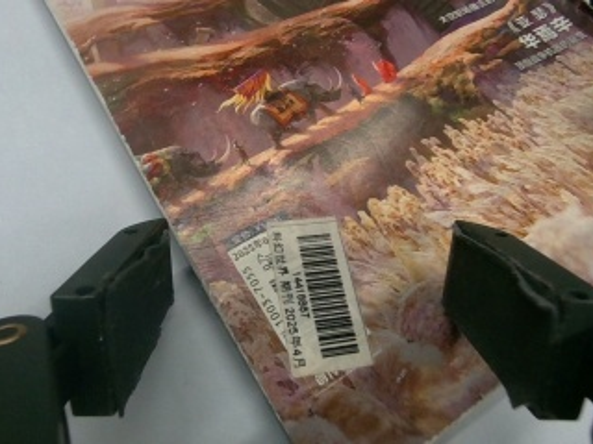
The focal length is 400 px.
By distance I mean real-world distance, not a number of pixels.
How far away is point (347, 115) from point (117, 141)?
0.069 meters

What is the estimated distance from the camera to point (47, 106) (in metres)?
0.121

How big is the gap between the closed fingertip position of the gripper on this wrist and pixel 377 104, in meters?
0.046

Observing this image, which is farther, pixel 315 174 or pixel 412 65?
pixel 412 65

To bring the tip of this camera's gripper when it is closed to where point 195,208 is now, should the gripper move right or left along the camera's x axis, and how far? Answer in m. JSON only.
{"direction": "left", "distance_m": 0.027}

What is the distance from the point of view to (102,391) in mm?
59

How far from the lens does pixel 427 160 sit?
111 mm

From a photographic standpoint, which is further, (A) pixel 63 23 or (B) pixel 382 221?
(A) pixel 63 23

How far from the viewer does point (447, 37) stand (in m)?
0.144

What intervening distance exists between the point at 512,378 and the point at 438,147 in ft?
0.211

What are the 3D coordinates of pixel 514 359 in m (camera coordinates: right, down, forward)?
(0.037, 0.024, 0.071)

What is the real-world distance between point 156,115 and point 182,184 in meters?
0.025

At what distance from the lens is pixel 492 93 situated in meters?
0.132

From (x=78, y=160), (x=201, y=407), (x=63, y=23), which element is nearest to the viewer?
(x=201, y=407)

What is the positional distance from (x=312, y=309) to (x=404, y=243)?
0.094 ft

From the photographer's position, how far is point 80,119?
0.395ft

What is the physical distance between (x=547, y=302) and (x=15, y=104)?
0.147m

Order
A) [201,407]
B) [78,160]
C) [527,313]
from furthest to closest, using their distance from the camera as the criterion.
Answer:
[78,160] > [201,407] > [527,313]

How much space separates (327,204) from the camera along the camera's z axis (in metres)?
0.100

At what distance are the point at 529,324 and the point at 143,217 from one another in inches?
3.58

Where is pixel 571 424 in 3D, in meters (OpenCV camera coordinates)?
(0.059, 0.044, 0.091)

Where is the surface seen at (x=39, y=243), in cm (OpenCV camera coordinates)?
(-6.7, 0.6, 10.0)

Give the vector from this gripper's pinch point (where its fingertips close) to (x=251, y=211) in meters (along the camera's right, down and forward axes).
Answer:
(-0.014, -0.009, -0.017)

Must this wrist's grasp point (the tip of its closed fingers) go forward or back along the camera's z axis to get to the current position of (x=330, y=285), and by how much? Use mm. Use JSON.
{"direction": "back", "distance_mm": 23}

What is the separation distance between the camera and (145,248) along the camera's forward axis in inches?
2.99

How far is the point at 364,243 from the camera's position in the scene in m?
0.096

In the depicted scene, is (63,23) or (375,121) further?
(63,23)
